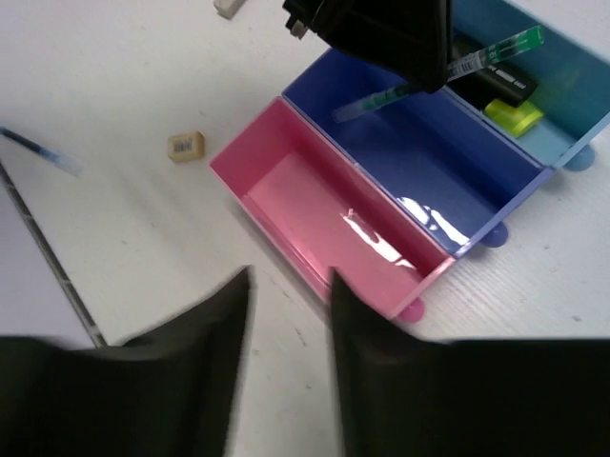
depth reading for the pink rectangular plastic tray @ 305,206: 317 mm
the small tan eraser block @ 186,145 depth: 353 mm
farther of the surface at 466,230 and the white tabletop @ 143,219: The white tabletop @ 143,219
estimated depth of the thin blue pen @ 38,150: 415 mm
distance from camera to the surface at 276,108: 274 mm
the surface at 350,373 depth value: 81 mm
